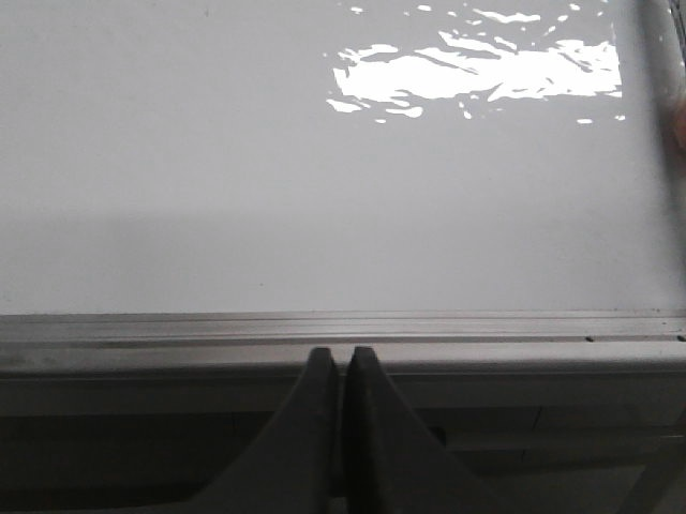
Work out which of the surface at (247, 318) and the surface at (322, 474) is closer to the camera. Closer: the surface at (322, 474)
between the surface at (16, 263) and the surface at (455, 486) which is further from camera The surface at (16, 263).
What's the spatial distance between the surface at (64, 124) and the surface at (455, 486)? Round it. The distance is about 19 cm.
